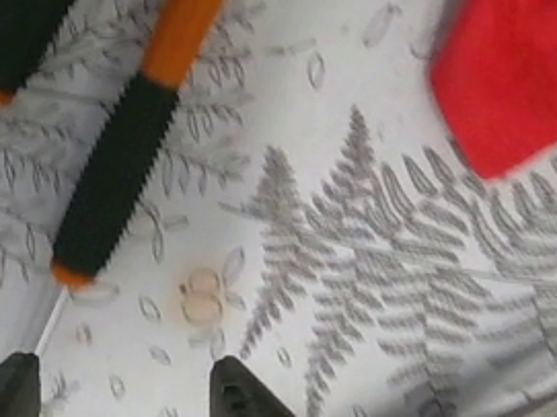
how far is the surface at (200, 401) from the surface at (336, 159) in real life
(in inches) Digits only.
2.5
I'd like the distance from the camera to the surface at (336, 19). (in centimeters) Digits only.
16.8
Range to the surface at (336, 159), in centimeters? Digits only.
17.6
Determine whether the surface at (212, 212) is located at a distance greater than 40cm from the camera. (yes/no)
No.
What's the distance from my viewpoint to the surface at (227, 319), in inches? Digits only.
7.1
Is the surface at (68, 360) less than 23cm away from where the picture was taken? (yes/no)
Yes.
